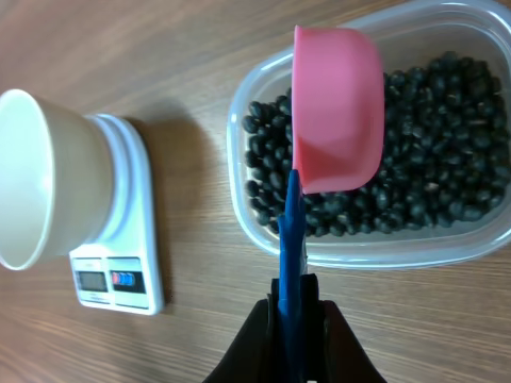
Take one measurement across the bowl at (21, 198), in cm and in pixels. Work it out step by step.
True span ≈ 13.7 cm
Opposite edges: (45, 101), (45, 260)
Apparent span = 260 - 101 = 159 px
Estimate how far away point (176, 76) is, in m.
0.350
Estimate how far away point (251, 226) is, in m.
0.205
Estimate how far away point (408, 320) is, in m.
0.227
